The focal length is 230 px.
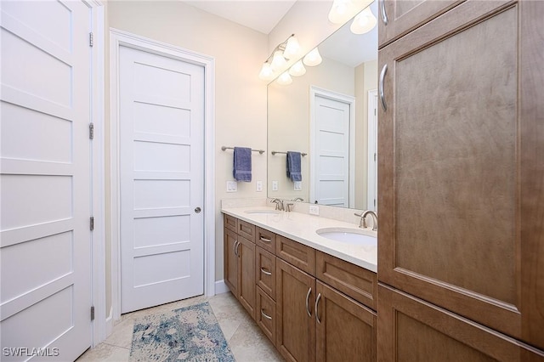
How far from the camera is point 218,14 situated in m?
2.37

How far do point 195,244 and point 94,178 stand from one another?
106cm

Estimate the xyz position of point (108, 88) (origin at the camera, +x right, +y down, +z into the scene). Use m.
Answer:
(-1.30, -0.73, 1.84)

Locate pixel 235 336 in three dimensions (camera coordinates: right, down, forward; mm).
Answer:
(-273, 1151, 1707)

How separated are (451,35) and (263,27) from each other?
7.98 feet

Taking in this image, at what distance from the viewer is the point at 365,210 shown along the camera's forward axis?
1574mm

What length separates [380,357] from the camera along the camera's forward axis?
79 cm

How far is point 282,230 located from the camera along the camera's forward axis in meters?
1.36

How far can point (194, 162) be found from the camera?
7.57 ft

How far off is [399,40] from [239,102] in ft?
6.48

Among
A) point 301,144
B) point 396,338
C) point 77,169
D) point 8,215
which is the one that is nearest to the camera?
point 396,338

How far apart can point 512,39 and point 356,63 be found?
1.23 meters

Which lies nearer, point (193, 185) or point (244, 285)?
point (244, 285)

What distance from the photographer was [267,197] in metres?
2.65

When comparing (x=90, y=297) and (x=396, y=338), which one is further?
(x=90, y=297)

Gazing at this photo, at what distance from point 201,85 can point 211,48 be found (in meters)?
0.39

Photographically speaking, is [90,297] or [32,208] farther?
[90,297]

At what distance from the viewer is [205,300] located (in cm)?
225

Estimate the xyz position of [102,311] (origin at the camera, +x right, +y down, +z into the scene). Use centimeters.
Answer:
(-123, 95, 168)

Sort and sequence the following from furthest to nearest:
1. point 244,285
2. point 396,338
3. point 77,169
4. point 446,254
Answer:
point 244,285, point 77,169, point 396,338, point 446,254

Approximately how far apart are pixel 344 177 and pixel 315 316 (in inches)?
39.6

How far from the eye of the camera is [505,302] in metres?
0.53

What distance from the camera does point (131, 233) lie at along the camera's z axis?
2.05 meters
